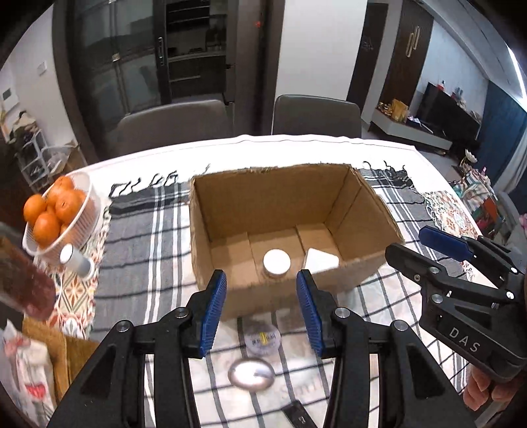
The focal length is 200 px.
How far away does the white-lidded jar sit from the point where this was shot? Give it in cm. A rough figure will do.
Answer: The camera is 29 cm from the white-lidded jar.
From this photo, how wide is the white-lidded jar? Give it in cm. A rough figure will do.
Answer: Maybe 4 cm.
Checking: how far is the open cardboard box from my camera right now? Give it in cm. A rough figure will do.
Answer: About 30 cm from the camera.
